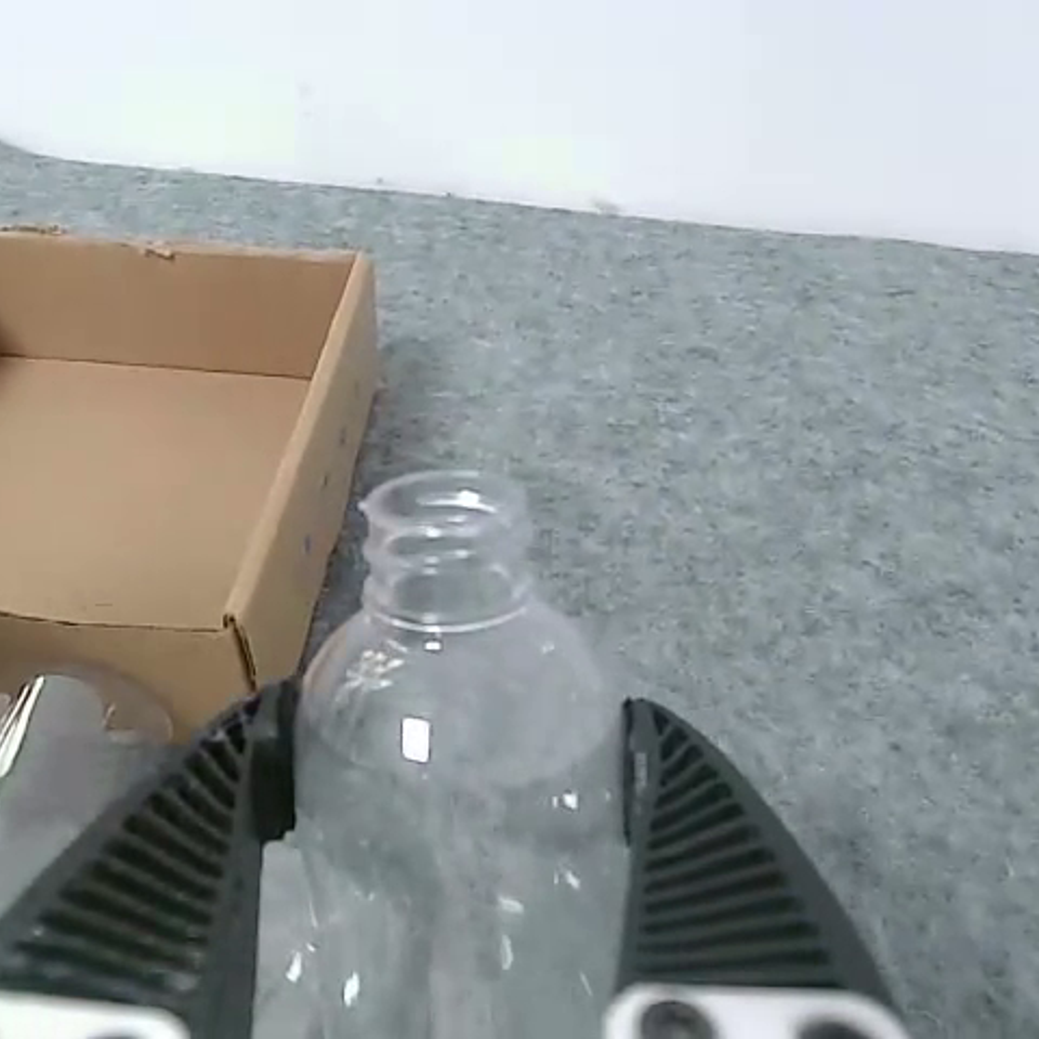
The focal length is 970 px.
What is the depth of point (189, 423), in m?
0.336
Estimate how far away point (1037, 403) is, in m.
0.345
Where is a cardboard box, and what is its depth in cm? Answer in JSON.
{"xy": [46, 449], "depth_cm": 32.7}
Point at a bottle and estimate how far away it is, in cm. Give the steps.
Pixel: (459, 838)
Opposite edges: (297, 755), (617, 755)
Size in the image = 617 - 297 = 320 px
Actual size ~ 4.2 cm
Depth = focal length * actual size / size in the image = 970 * 4.2 / 320 = 12.7 cm
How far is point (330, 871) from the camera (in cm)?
12.8
